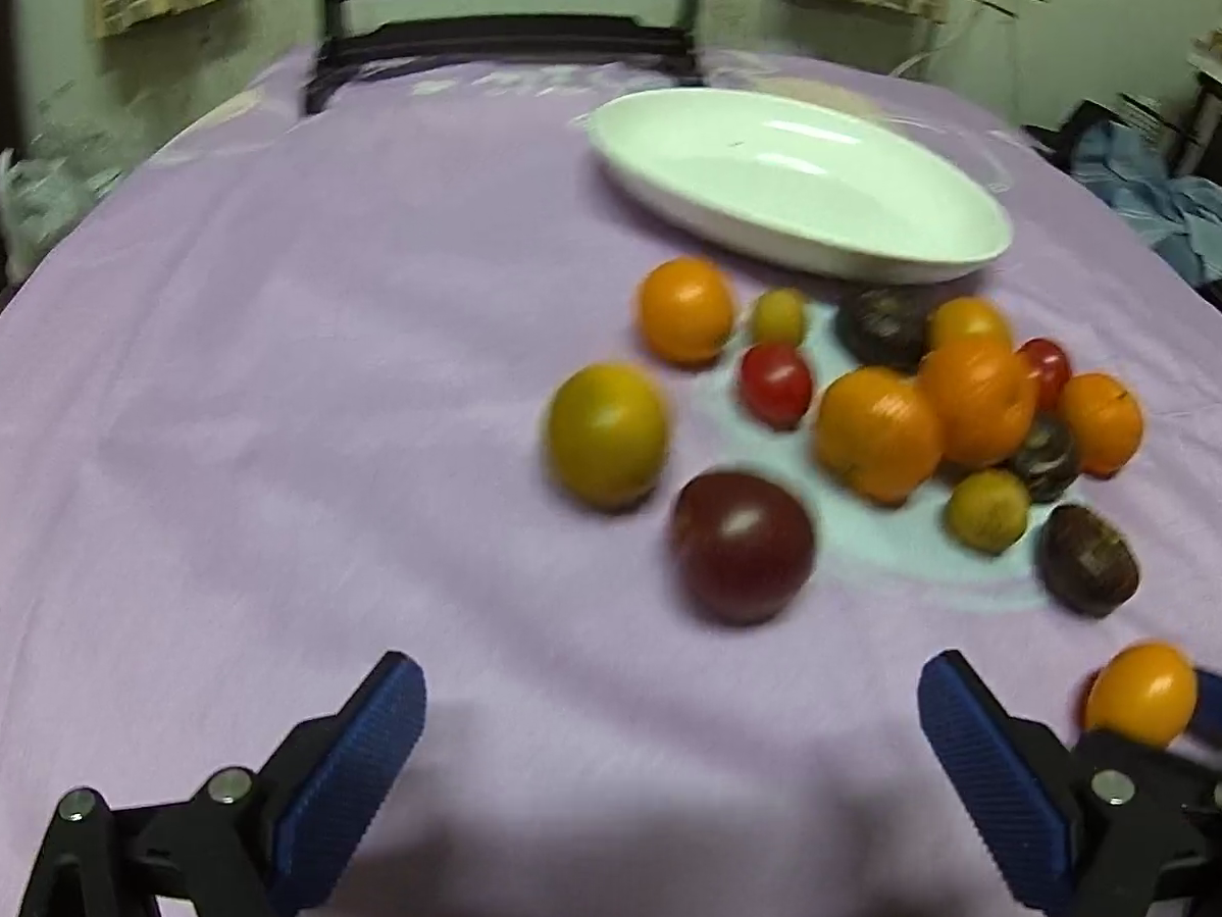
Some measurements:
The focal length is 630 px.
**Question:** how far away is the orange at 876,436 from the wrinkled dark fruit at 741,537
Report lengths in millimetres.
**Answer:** 62 millimetres

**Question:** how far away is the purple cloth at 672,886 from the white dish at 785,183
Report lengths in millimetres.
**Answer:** 381 millimetres

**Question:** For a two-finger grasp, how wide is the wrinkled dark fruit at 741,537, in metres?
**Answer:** 0.036 metres

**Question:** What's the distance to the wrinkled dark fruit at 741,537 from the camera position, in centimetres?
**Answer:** 14.7 centimetres

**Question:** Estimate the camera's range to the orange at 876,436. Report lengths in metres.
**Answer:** 0.181 metres

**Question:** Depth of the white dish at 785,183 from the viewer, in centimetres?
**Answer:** 36.6 centimetres

